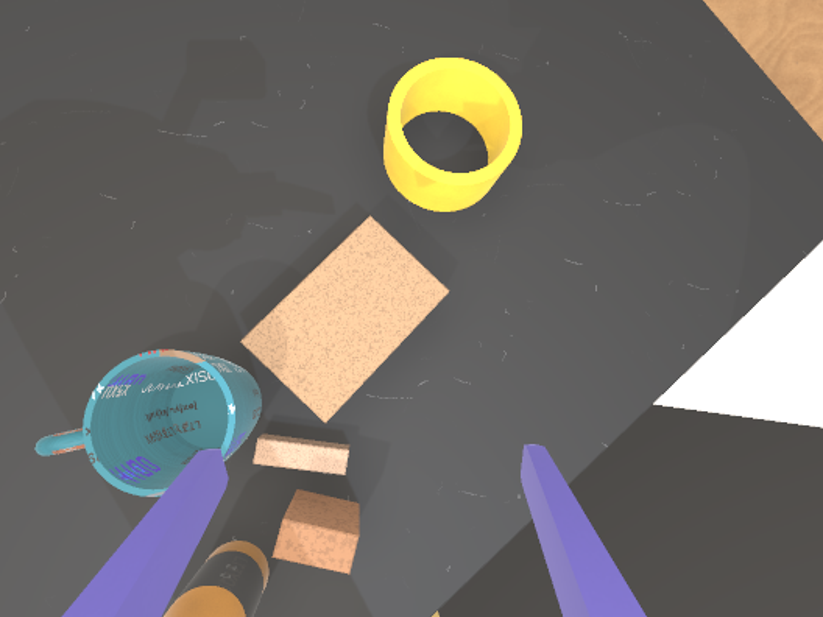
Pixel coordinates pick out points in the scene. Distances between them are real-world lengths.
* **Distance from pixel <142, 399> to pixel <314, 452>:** 10.7 cm
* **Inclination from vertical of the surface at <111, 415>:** 1°
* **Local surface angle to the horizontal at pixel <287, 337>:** 0°
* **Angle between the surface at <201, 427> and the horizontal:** 0°
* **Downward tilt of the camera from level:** 79°
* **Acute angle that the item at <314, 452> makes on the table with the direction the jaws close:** 10°
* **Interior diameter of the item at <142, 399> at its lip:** 6.4 cm
